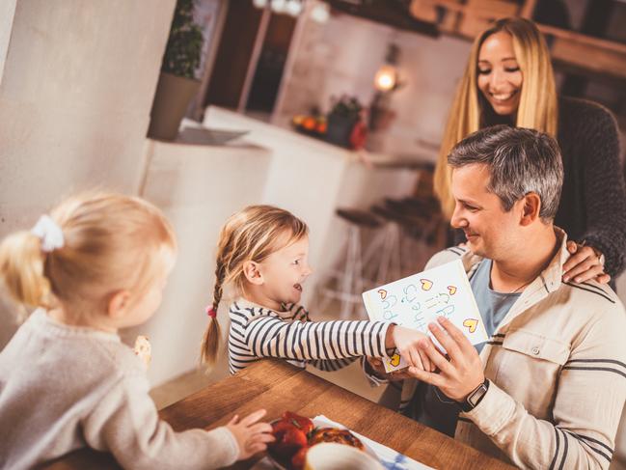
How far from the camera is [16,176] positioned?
1890 mm

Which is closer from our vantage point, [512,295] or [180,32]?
[512,295]

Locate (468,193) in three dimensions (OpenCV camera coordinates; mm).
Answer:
(381, -102, 1557)

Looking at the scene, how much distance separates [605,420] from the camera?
140 centimetres

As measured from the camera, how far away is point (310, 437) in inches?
42.3

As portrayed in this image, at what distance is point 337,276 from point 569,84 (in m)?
3.84

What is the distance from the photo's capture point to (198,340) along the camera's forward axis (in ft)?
11.6

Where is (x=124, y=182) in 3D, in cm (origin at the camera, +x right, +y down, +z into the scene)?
(-71, -20, 239)

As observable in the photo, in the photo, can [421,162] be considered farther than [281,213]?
Yes

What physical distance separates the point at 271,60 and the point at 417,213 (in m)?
3.25

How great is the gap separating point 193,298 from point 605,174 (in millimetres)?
2085

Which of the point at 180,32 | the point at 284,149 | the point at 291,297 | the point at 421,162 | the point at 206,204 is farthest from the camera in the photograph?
the point at 421,162

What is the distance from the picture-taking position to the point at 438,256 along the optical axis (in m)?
2.01

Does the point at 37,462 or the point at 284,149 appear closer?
the point at 37,462

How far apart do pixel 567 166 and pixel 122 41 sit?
1550mm

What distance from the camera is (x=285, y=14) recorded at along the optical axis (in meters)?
7.82

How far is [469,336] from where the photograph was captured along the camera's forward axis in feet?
4.55

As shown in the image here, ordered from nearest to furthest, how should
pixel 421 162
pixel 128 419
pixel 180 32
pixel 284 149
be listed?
pixel 128 419
pixel 180 32
pixel 284 149
pixel 421 162

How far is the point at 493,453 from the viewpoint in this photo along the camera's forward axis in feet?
5.14

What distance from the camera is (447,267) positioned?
4.80 ft

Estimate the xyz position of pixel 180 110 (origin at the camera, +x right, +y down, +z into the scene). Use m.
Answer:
(-0.55, -0.51, 2.62)

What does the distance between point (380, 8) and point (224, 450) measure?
193 inches

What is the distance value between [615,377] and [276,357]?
30.1 inches
